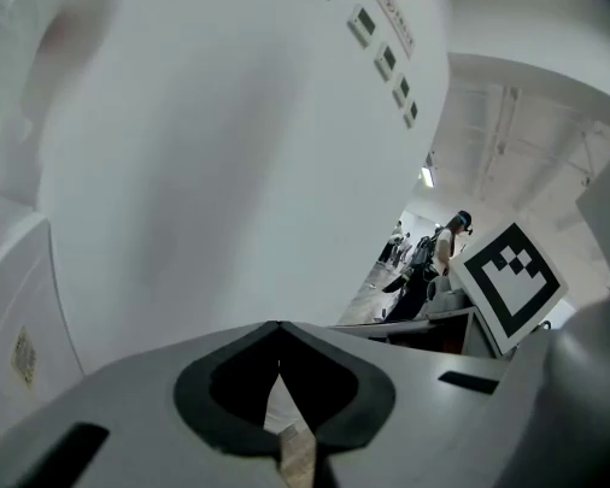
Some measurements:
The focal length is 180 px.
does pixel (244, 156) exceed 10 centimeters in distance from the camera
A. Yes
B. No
A. Yes

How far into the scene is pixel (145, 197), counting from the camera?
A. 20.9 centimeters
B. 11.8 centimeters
A. 20.9 centimeters

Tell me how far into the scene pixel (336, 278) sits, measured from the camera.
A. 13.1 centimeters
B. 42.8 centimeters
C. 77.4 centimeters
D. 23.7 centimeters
C. 77.4 centimeters

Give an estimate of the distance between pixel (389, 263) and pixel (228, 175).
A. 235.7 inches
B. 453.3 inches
A. 235.7 inches

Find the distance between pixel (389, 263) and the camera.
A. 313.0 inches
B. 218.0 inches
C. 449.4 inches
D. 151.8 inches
B. 218.0 inches

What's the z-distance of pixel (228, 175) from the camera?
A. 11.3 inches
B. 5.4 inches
A. 11.3 inches

